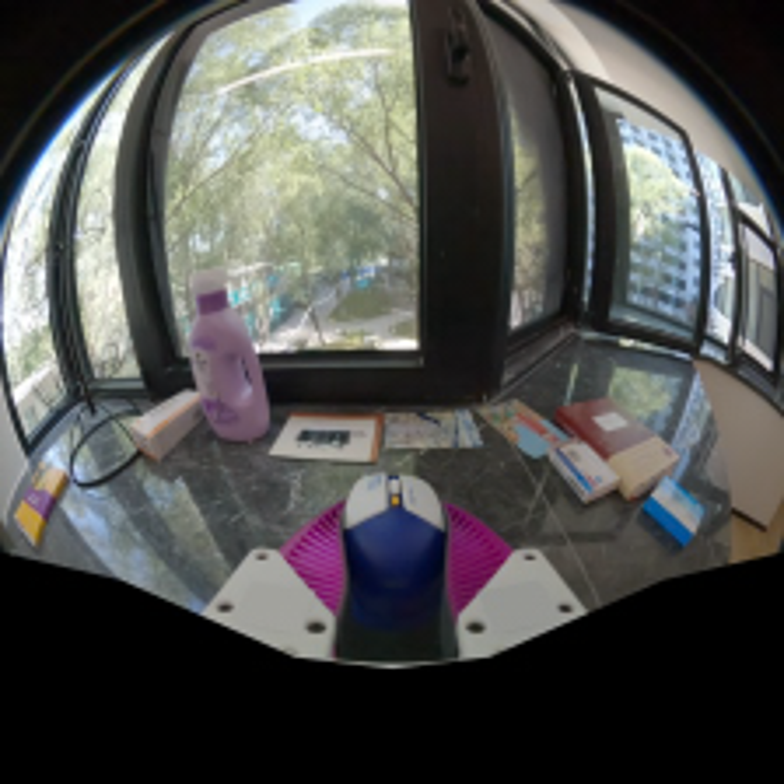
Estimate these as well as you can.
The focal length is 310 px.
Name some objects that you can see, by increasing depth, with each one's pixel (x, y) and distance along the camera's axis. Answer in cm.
white box: [586, 470]; 34.4 cm
beige box: [162, 428]; 40.2 cm
purple detergent bottle: [229, 379]; 41.3 cm
dark red book: [603, 425]; 41.5 cm
white card: [610, 421]; 42.3 cm
white card: [306, 435]; 46.7 cm

